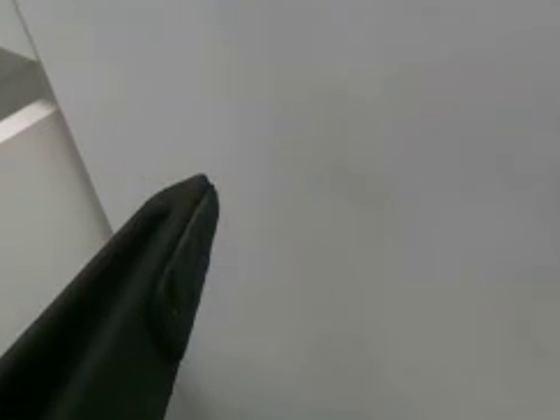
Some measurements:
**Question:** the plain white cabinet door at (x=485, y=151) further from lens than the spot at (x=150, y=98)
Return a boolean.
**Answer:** False

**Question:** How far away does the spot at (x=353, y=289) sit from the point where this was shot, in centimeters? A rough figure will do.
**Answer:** 35 cm

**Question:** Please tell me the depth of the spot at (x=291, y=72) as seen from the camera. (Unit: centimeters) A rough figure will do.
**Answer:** 29 cm

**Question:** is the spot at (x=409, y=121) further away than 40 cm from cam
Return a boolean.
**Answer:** False

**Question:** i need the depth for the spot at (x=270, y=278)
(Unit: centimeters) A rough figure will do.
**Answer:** 40 cm

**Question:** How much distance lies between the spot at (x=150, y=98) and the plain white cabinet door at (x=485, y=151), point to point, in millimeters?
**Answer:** 177 mm

